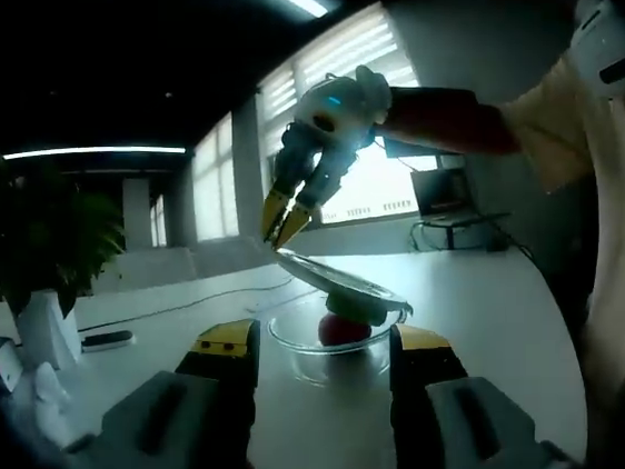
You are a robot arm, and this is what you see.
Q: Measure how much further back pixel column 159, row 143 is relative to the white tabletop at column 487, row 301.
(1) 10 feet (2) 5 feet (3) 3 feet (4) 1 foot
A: 1
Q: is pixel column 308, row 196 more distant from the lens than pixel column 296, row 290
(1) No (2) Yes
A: 1
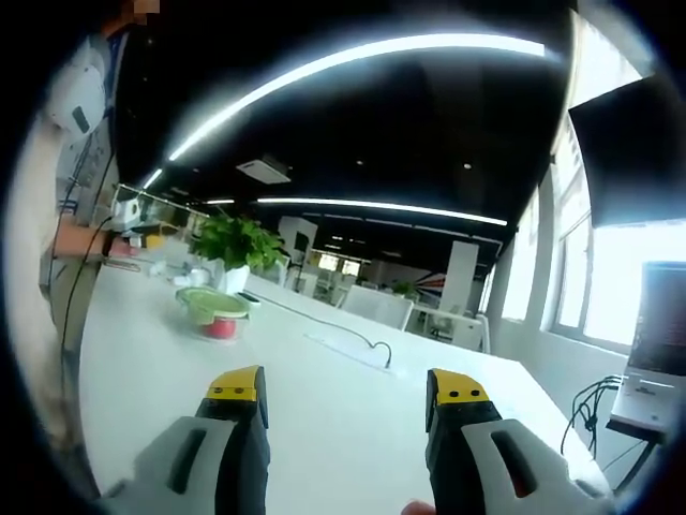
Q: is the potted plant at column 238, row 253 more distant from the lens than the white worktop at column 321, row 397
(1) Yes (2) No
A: 1
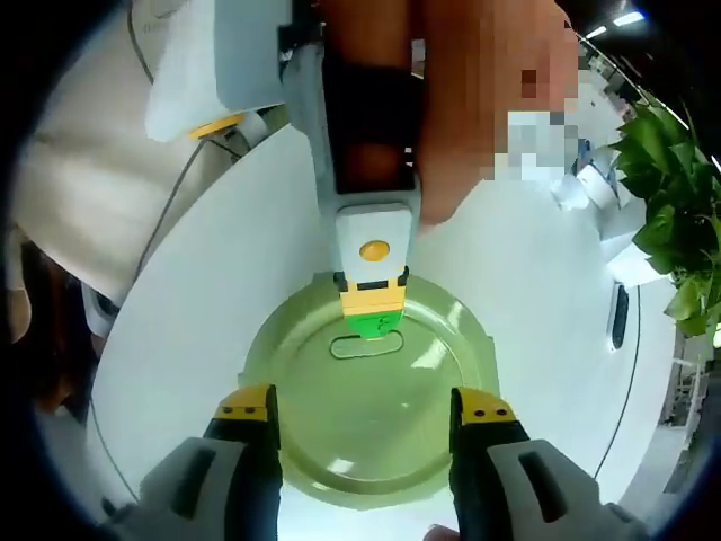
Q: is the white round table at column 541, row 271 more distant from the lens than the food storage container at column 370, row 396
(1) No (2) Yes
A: 2
